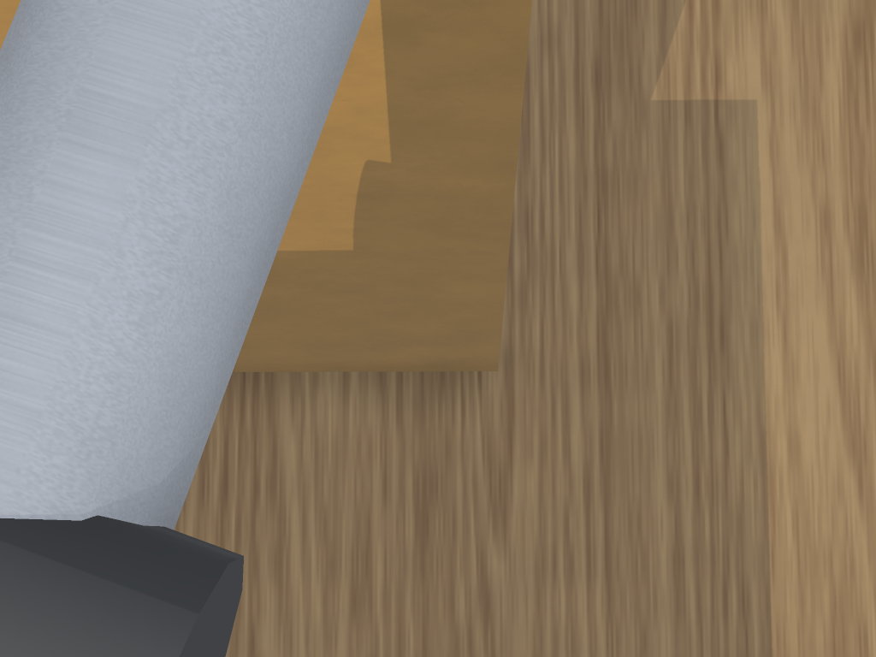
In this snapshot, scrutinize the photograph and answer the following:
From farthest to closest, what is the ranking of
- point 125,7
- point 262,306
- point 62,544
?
point 262,306 → point 125,7 → point 62,544

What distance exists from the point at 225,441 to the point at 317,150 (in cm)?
59.1

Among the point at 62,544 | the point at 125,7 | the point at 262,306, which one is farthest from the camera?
the point at 262,306

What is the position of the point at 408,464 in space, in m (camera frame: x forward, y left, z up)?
(2.219, 0.021, -0.099)

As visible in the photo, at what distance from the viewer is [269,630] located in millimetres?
2192

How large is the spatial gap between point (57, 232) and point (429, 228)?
4.153 ft

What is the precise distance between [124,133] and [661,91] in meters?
1.726

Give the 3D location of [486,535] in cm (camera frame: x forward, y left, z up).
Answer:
(220.7, -3.5, -14.9)

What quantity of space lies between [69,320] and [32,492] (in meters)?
0.033

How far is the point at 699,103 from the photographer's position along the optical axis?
227.9cm

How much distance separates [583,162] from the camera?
2.269m

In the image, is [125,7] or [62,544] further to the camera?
[125,7]

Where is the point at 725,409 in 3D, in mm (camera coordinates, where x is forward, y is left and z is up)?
(2228, -209, -59)

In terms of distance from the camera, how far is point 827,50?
2288 millimetres

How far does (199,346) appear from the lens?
22.77 inches

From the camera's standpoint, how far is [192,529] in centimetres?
220.8

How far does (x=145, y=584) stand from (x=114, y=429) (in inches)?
1.31

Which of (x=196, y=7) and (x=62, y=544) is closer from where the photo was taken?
(x=62, y=544)

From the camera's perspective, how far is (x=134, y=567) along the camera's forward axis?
548 millimetres

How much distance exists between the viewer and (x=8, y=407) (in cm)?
55.7

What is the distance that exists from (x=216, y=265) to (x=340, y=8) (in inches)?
2.44

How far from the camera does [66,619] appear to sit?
536 millimetres

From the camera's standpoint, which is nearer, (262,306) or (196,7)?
(196,7)
